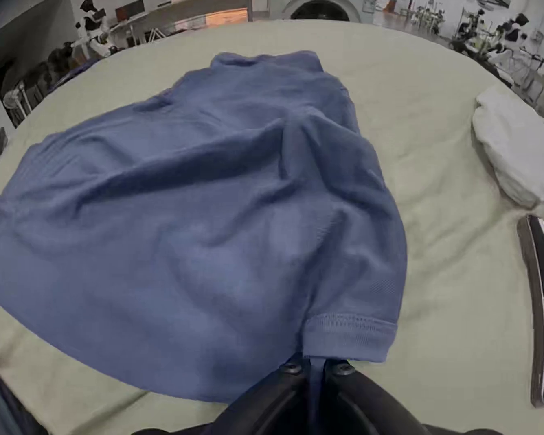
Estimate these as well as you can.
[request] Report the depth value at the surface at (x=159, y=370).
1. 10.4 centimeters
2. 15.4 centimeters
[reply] 2
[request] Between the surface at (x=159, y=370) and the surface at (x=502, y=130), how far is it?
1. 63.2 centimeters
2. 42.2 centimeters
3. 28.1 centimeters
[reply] 2
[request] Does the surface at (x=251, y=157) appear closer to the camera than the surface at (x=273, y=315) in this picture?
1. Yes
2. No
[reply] 2
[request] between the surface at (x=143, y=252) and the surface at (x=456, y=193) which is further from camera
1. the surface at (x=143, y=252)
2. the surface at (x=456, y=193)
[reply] 1
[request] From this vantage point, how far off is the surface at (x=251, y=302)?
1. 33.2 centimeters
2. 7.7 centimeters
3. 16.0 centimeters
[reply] 3
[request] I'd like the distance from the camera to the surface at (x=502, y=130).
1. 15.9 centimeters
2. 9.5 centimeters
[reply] 1
